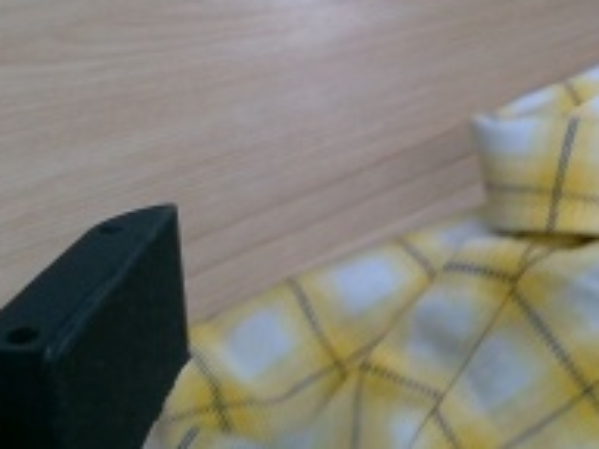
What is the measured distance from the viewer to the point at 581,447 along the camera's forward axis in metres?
0.136

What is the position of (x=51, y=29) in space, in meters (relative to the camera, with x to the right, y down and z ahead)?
(-0.087, -0.069, 0.245)

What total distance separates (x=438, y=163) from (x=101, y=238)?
150 millimetres

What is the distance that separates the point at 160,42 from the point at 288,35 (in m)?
0.046

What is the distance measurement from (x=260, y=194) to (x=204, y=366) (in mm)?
75

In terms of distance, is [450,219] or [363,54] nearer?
[450,219]

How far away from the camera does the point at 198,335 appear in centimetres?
14.9

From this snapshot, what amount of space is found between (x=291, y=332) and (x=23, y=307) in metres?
0.085

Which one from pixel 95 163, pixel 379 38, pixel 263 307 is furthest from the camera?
pixel 379 38

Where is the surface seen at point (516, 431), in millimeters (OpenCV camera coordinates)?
(47, 45, 143)

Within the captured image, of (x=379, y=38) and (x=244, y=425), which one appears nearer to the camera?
(x=244, y=425)

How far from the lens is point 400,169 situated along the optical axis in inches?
8.46

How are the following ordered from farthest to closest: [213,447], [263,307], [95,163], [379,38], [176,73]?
[379,38] > [176,73] > [95,163] > [263,307] > [213,447]

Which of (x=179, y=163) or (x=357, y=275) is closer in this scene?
(x=357, y=275)

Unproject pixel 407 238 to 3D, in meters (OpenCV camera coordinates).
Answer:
(0.027, 0.003, 0.168)

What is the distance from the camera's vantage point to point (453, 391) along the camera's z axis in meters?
0.147

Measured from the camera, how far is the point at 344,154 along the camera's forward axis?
0.218m

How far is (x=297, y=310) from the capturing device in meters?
0.156

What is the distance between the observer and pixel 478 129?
16.1cm

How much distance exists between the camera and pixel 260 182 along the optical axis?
0.208 m

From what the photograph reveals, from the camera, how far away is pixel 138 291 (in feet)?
0.268

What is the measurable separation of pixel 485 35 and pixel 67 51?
156 mm
